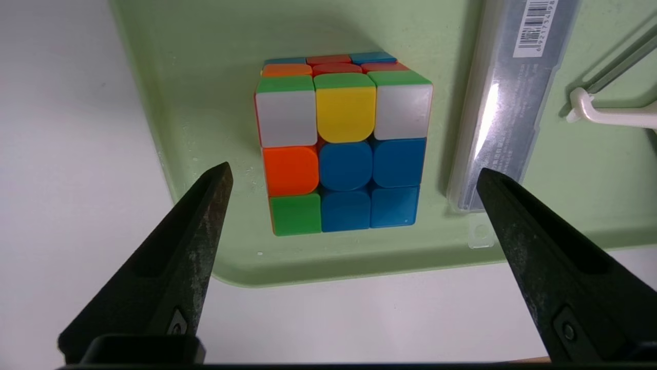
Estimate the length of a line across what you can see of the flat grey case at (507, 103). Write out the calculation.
Physical size ≈ 3.6 cm
Edge pixels: (466, 94), (542, 111)
Size in pixels = √((542 − 466)² + (111 − 94)²) = 78 px
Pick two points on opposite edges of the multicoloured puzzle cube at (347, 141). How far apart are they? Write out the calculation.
Physical size ≈ 5.4 cm
Edge pixels: (262, 148), (426, 136)
Size in pixels = √((426 − 262)² + (148 − 136)²) = 164 px
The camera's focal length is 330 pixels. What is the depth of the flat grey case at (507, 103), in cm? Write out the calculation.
Distance from the camera = focal length × physical size ÷ size in pixels = 330 × 3.6 ÷ 78 = 15.2 cm
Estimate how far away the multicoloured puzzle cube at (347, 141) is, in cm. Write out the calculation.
Distance from the camera = focal length × physical size ÷ size in pixels = 330 × 5.4 ÷ 164 = 10.9 cm
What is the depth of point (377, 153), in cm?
11.1
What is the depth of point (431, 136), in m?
0.171
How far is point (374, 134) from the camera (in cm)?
10.8
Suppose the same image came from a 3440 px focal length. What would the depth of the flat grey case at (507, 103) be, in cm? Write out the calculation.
Distance from the camera = focal length × physical size ÷ size in pixels = 3440 × 3.6 ÷ 78 = 158.8 cm
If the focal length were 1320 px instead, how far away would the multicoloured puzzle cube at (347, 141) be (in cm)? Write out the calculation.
Distance from the camera = focal length × physical size ÷ size in pixels = 1320 × 5.4 ÷ 164 = 43.5 cm
